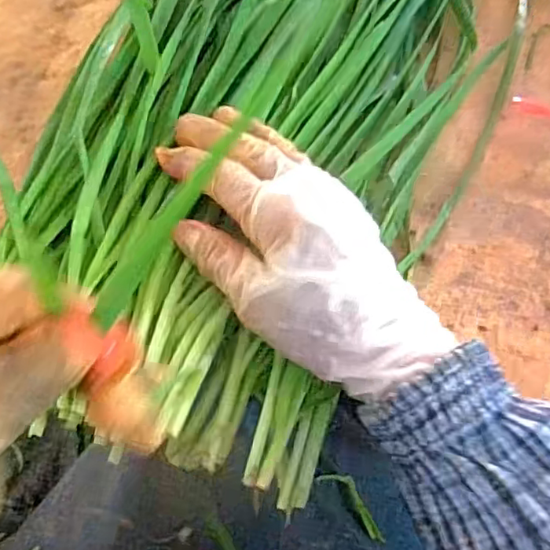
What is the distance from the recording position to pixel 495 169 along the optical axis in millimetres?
334

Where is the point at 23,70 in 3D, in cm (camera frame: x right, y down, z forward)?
(-15.7, -12.7, 36.1)

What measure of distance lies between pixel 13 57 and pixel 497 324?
1.071ft

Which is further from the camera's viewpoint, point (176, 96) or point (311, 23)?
point (311, 23)

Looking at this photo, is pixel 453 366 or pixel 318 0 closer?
pixel 453 366

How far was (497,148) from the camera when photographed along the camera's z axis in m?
0.340

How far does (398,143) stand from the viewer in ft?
1.037

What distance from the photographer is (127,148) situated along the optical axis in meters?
0.283

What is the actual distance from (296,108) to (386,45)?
0.067 m

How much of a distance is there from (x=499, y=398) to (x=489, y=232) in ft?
0.415

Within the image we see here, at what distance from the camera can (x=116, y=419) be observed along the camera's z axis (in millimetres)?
180

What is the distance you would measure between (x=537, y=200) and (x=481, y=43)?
4.16 inches

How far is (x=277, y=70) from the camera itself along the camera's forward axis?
318 mm

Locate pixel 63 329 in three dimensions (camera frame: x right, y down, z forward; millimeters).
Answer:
(-60, 15, 163)

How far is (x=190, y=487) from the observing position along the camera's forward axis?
1.127 feet

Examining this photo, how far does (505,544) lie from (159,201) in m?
0.198

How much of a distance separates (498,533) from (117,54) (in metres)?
0.265

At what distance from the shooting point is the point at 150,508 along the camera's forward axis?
33.7 centimetres

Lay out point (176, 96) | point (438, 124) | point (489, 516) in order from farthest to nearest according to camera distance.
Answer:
point (438, 124) > point (176, 96) > point (489, 516)

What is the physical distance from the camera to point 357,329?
0.221 m

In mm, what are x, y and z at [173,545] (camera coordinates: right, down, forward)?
(-59, 156, 334)

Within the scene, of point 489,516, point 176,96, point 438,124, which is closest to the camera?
point 489,516

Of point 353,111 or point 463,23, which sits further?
point 463,23
